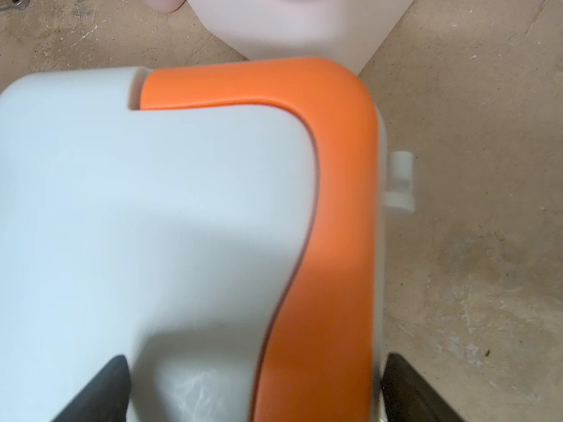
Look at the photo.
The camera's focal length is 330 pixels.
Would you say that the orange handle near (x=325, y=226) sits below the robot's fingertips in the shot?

no

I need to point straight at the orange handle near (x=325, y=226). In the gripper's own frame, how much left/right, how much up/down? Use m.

right 0.019 and up 0.040

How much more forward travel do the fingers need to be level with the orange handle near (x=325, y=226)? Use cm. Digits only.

1.2

